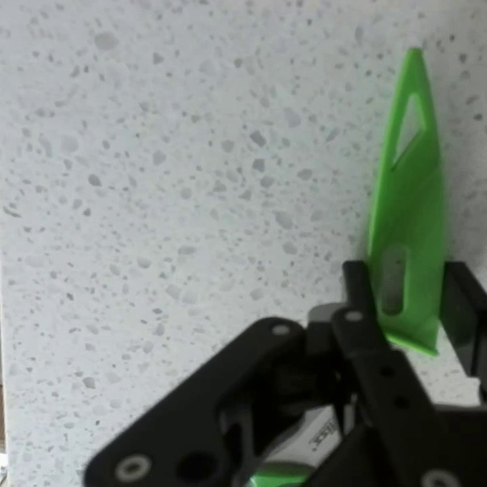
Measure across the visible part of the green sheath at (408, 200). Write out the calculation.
Actual size ≈ 2.4 cm
Edge pixels: (372, 198), (446, 204)
Size in pixels = √((446 − 372)² + (204 − 198)²) = 74 px
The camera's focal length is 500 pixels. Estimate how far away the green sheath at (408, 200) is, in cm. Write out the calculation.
Depth = focal length × actual size / size in pixels = 500 × 2.4 / 74 = 16.2 cm
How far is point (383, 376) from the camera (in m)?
0.096
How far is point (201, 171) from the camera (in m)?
0.155
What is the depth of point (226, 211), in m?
0.161
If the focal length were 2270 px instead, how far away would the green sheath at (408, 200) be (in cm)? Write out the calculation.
Depth = focal length × actual size / size in pixels = 2270 × 2.4 / 74 = 73.6 cm
